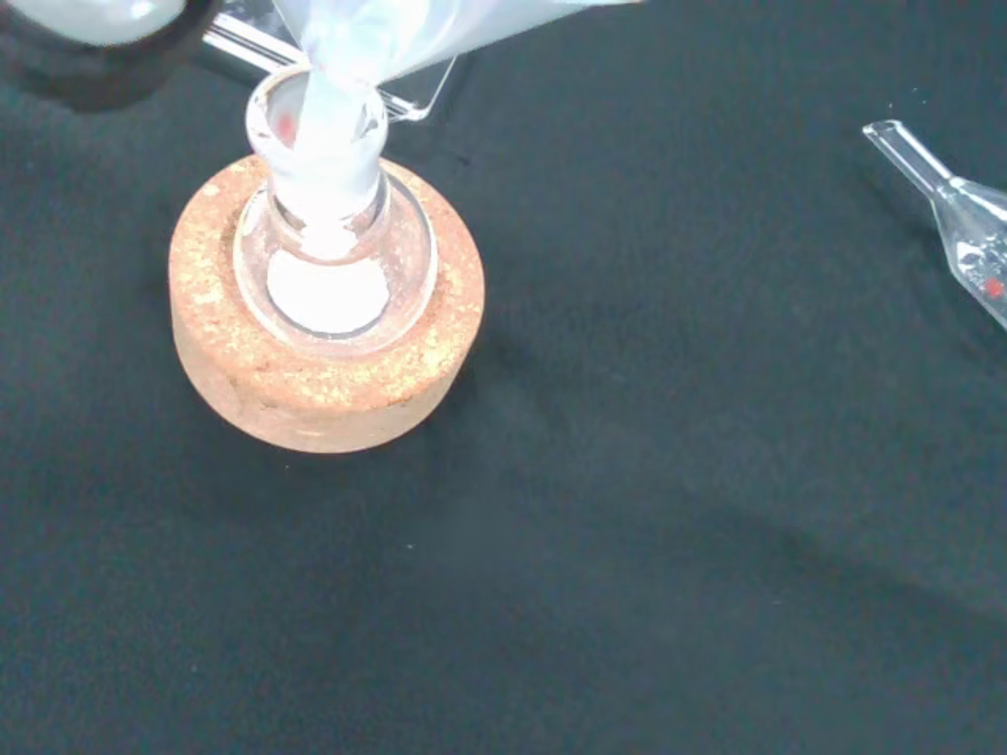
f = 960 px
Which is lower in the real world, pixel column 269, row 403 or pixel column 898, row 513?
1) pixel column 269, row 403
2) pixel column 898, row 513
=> 2)
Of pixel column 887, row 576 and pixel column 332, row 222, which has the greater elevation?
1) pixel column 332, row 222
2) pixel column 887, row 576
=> 1)
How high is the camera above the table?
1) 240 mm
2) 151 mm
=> 1)
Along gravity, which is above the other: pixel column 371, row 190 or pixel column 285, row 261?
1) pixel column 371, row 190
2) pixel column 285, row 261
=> 1)
